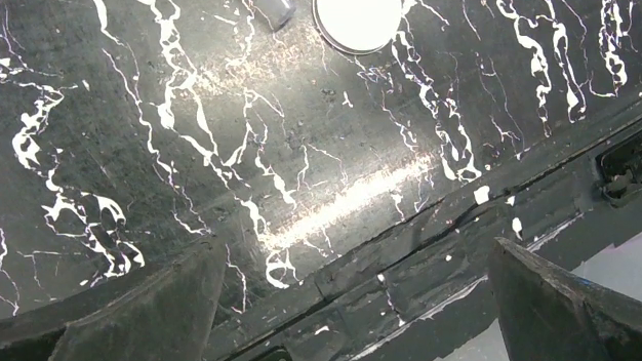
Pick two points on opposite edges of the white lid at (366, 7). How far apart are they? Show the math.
True size ~ 8.6 cm
Opposite edges: (312, 7), (401, 7)
Size in pixels = 401 - 312 = 89 px
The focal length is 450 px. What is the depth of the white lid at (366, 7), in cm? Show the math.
Distance = focal length * true size / size in pixels = 450 * 8.6 / 89 = 43.5 cm
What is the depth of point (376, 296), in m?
0.450
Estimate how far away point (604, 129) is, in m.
0.526
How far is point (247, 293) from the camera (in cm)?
40.5
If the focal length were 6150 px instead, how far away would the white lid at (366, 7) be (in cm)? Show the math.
Distance = focal length * true size / size in pixels = 6150 * 8.6 / 89 = 594.3 cm
